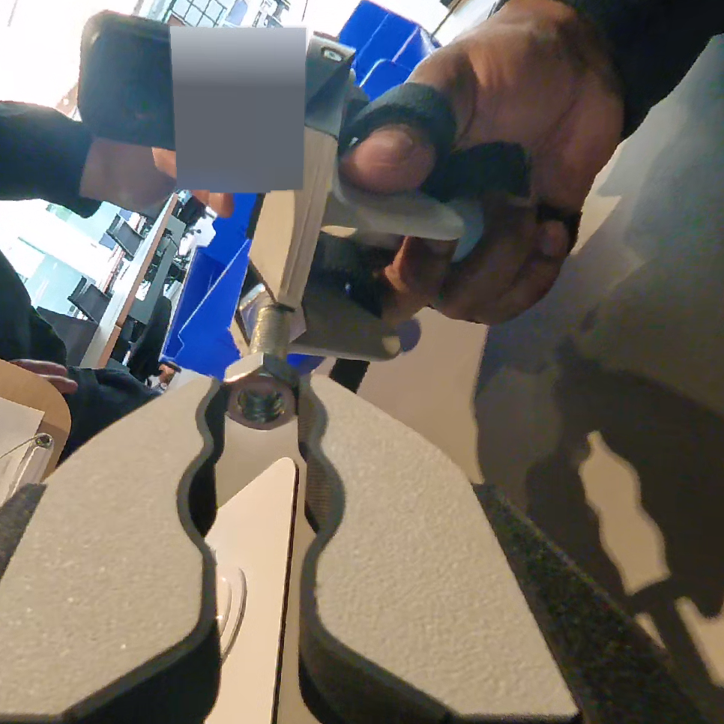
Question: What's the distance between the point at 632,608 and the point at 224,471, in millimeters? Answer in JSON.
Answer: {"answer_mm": 401}

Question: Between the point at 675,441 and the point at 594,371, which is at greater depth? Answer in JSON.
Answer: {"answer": "point at 594,371"}

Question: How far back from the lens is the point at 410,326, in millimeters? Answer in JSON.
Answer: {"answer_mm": 409}

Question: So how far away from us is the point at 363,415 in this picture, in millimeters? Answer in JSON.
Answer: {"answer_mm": 112}

